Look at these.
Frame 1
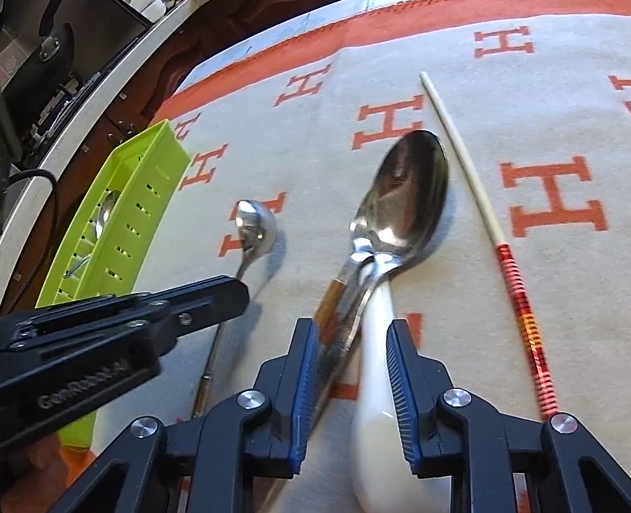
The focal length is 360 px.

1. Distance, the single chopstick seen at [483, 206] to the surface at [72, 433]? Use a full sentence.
Measured point to point, the single chopstick seen at [483, 206] and the surface at [72, 433] are 0.312 m apart.
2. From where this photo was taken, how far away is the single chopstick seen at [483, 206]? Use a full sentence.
Looking through the camera, the single chopstick seen at [483, 206] is about 0.149 m away.
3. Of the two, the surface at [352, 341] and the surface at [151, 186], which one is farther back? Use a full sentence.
Comparing the surface at [352, 341] with the surface at [151, 186], the object at greater depth is the surface at [151, 186].
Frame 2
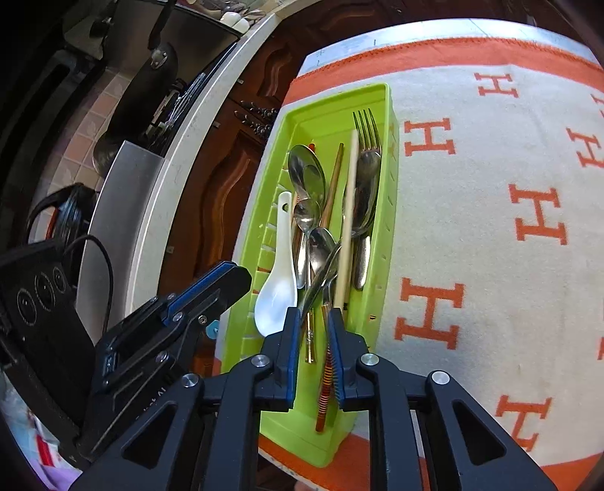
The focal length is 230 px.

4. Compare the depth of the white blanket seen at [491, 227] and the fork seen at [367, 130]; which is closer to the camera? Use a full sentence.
The white blanket seen at [491, 227] and the fork seen at [367, 130] differ in depth, and the closer of them is the white blanket.
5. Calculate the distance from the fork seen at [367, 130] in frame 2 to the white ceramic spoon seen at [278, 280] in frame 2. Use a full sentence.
A straight line from the fork seen at [367, 130] in frame 2 to the white ceramic spoon seen at [278, 280] in frame 2 would be 0.162 m long.
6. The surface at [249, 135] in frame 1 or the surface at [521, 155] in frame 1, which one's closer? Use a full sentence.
From the camera's viewpoint, the closer of the surface at [521, 155] in frame 1 and the surface at [249, 135] in frame 1 is the surface at [521, 155] in frame 1.
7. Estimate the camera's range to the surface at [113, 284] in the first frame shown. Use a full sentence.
Seen from the camera, the surface at [113, 284] in the first frame shown lies at a depth of 0.252 m.
